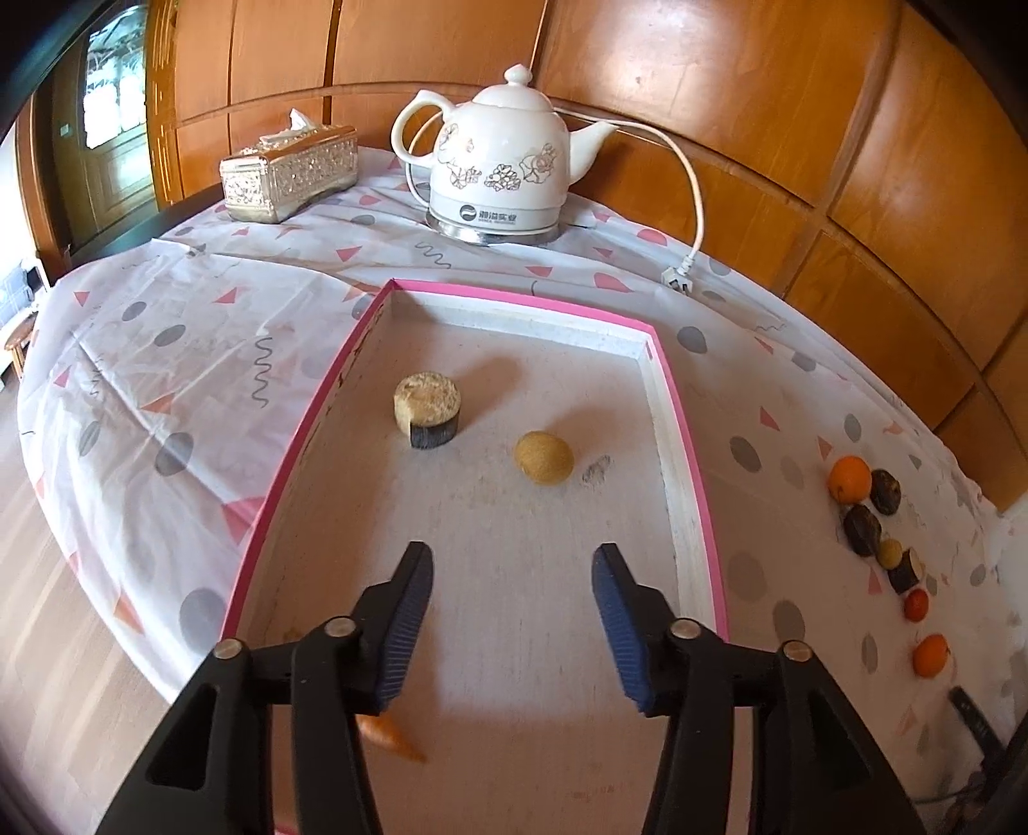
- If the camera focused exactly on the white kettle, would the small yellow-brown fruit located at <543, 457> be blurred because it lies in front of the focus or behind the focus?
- in front of the focus
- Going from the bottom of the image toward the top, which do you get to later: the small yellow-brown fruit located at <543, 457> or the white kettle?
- the white kettle
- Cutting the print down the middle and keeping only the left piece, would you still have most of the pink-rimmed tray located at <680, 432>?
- no
